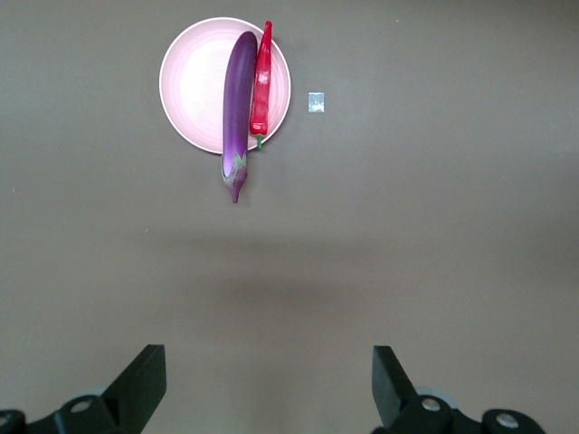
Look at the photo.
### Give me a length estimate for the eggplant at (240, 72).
I'd guess 228 mm.

